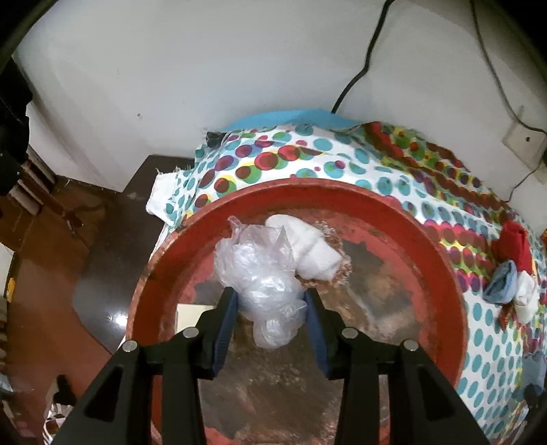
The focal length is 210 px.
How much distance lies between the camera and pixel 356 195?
0.634 ft

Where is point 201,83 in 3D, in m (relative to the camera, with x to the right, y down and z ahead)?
(-0.119, -0.266, 0.281)

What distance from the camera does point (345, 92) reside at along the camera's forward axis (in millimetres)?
223

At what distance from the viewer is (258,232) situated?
4.94 inches

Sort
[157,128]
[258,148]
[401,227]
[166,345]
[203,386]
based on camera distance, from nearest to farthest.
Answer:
[166,345]
[203,386]
[401,227]
[258,148]
[157,128]

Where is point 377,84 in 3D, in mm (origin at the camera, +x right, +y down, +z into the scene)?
(144, -203, 200)

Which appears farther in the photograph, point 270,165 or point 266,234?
point 270,165

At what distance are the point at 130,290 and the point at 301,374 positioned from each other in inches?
14.28

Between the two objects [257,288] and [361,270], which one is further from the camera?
[361,270]

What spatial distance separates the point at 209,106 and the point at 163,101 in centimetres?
11.7

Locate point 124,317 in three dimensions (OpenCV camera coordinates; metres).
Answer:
(-0.288, 0.161, 0.322)

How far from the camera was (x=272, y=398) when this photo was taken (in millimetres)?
148

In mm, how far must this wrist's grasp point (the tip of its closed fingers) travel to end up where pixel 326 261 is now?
63

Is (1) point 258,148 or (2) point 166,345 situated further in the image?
(1) point 258,148

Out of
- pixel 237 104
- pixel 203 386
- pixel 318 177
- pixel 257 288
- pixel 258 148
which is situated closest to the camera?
pixel 257 288

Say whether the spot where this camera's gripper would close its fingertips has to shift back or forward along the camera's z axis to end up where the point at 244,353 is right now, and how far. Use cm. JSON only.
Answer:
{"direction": "forward", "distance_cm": 3.8}

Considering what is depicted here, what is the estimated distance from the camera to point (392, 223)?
0.19m

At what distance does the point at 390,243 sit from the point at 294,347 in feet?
0.48

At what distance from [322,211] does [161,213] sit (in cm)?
31.6

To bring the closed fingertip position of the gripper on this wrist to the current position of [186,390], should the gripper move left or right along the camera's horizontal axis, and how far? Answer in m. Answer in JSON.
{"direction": "left", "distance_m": 0.025}

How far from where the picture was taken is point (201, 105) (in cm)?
32.9

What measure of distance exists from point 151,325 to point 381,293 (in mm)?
229

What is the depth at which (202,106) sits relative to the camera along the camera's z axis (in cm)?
32.8

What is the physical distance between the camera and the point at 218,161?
0.26m

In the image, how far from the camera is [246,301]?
0.368 feet

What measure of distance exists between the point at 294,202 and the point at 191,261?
0.12 metres

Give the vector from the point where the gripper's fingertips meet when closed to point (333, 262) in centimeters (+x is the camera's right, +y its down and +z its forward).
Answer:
(5.4, -1.3, 3.9)
